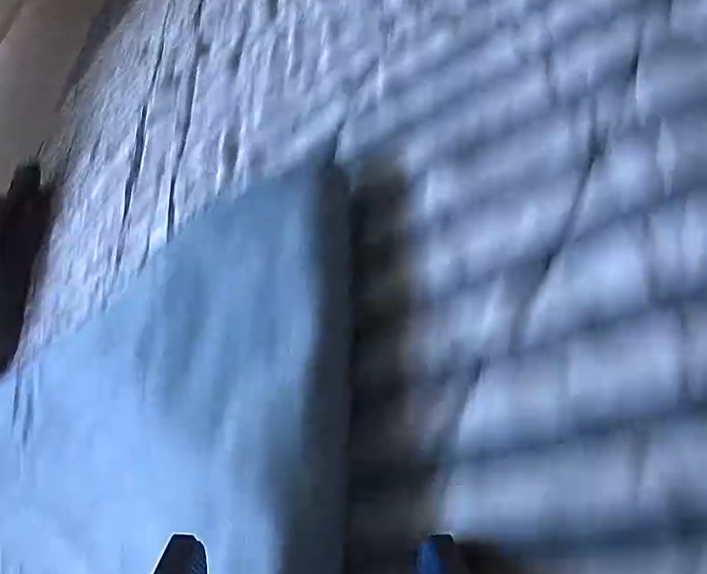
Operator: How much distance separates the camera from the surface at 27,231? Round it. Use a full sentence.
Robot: Along the camera's viewing axis, the surface at 27,231 is 24 in out.
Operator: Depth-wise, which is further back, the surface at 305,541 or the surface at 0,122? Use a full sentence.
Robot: In terms of distance to the camera, between the surface at 305,541 and the surface at 0,122 the larger belongs to the surface at 0,122.
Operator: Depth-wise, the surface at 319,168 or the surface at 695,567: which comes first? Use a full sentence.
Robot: Comparing the surface at 319,168 with the surface at 695,567, the nearer to the camera is the surface at 695,567.
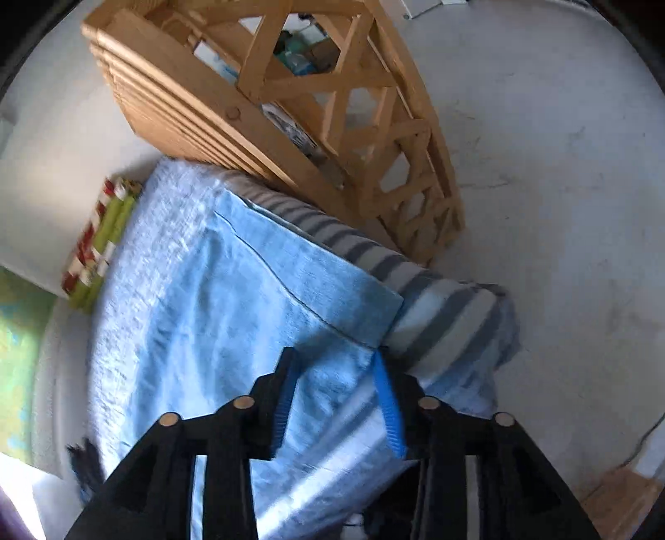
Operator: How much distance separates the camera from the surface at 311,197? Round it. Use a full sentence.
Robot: Along the camera's viewing axis, the surface at 311,197 is 10 in out.
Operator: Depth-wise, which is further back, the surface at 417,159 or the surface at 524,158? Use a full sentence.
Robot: In terms of distance to the camera, between the surface at 417,159 and the surface at 524,158 the larger belongs to the surface at 524,158.
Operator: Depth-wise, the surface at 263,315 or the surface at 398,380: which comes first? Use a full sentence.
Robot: Comparing the surface at 263,315 with the surface at 398,380, the nearer to the camera is the surface at 398,380.
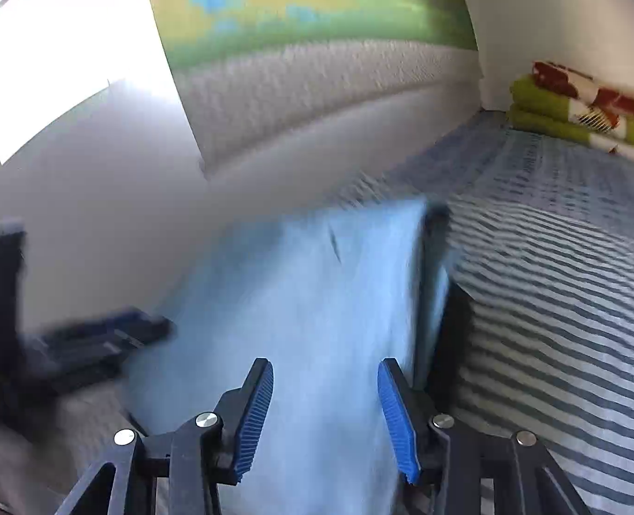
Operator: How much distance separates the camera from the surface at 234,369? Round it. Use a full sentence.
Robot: Along the camera's viewing axis, the surface at 234,369 is 7 in out.
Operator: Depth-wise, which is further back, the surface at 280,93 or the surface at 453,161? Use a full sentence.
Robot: In terms of distance to the camera, between the surface at 280,93 and the surface at 453,161 the larger belongs to the surface at 453,161.
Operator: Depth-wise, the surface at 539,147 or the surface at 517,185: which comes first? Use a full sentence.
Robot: Comparing the surface at 539,147 with the surface at 517,185, the nearer to the camera is the surface at 517,185.
